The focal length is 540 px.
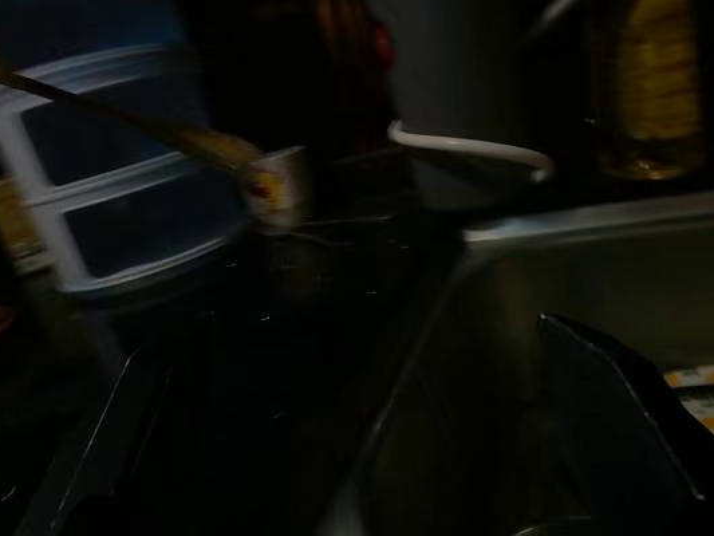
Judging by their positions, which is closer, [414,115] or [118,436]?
[118,436]

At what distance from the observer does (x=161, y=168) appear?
0.525m

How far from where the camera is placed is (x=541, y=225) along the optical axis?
465 millimetres

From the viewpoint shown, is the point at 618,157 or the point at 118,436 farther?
the point at 618,157

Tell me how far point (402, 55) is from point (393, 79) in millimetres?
30

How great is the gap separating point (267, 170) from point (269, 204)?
38 millimetres

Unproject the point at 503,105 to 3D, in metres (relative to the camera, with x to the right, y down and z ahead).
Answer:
(0.121, -0.136, 0.452)

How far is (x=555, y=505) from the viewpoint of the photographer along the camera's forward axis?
42.0cm

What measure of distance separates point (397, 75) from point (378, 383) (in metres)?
0.286

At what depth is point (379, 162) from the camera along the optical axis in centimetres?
63.2

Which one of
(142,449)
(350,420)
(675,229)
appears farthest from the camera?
(675,229)

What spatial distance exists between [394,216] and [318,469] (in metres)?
0.329

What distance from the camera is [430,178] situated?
0.497 meters

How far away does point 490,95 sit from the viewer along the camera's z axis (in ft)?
1.466

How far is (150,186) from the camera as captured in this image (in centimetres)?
52.4

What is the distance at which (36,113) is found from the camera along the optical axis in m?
0.494

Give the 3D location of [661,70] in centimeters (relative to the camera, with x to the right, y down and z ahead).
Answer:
(23.4, -15.2, 42.2)

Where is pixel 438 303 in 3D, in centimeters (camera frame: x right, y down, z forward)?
(5.9, 2.6, 40.4)

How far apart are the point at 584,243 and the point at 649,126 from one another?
0.343 ft

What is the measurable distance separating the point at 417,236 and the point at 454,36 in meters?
0.162

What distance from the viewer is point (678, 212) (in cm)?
42.7

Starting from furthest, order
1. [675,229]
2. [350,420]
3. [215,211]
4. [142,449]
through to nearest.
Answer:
1. [215,211]
2. [675,229]
3. [350,420]
4. [142,449]

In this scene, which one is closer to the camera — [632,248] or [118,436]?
[118,436]
